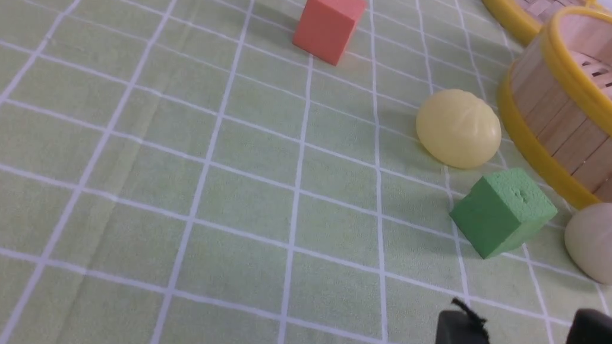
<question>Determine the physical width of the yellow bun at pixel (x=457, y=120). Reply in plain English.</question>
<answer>To grasp the yellow bun at pixel (x=457, y=120), the gripper must open about 2.1 in.</answer>
